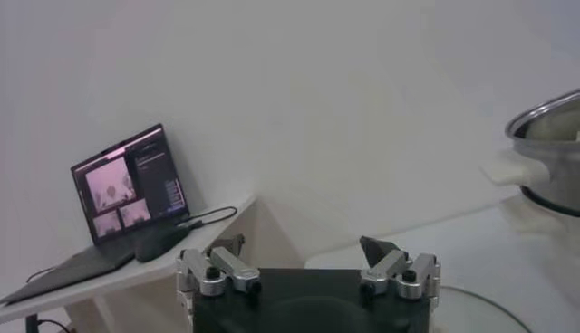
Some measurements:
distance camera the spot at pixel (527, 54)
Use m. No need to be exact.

The depth is 0.59 m.

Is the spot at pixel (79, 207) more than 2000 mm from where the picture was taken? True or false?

false

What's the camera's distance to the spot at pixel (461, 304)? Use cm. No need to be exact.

Maybe 42 cm.

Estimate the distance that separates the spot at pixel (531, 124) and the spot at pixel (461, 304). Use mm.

roughly 263 mm

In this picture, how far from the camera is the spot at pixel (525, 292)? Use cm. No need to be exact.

It's roughly 40 cm from the lens.

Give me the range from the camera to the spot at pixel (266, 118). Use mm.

Around 753 mm.

